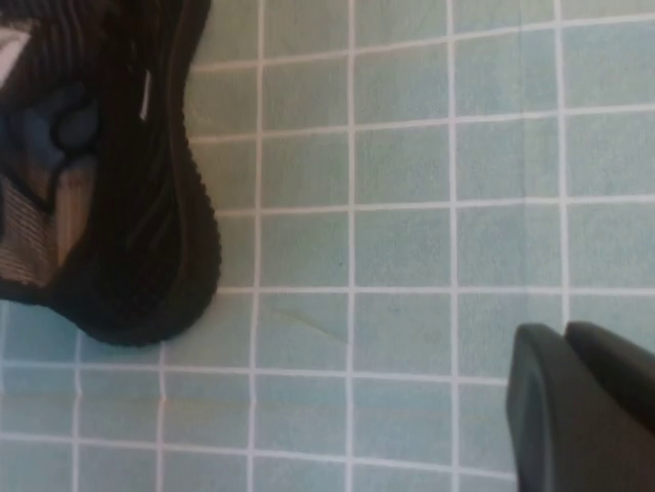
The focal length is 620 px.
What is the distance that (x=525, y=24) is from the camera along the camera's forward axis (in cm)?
29.3

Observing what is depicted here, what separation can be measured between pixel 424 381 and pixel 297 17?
195 millimetres

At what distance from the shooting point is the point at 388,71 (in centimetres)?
30.7

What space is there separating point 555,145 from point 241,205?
0.154 metres

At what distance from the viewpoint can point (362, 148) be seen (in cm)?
30.6

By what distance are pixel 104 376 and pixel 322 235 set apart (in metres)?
0.136

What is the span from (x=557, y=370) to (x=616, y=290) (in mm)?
198

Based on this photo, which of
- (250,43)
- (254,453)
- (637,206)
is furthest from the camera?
(250,43)

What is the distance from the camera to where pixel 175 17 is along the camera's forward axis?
1.082 feet

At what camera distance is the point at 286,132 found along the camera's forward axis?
1.040 feet

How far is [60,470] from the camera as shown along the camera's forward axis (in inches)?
12.81

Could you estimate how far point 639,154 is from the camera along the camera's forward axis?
0.275 m

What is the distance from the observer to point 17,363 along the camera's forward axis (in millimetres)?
339

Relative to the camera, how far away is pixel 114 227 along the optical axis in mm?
307

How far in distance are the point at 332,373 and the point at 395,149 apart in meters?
0.113

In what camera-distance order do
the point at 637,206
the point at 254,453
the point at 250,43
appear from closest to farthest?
the point at 637,206 → the point at 254,453 → the point at 250,43

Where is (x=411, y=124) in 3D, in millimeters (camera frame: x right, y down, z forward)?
(42, -65, 301)

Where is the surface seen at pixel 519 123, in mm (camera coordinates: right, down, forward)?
(90, -63, 289)

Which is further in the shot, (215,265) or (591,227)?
(215,265)

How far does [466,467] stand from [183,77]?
242 millimetres

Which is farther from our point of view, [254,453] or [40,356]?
[40,356]

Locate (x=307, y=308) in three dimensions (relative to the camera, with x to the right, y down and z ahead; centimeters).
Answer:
(-0.8, 2.4, 30.3)

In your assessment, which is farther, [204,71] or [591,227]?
[204,71]
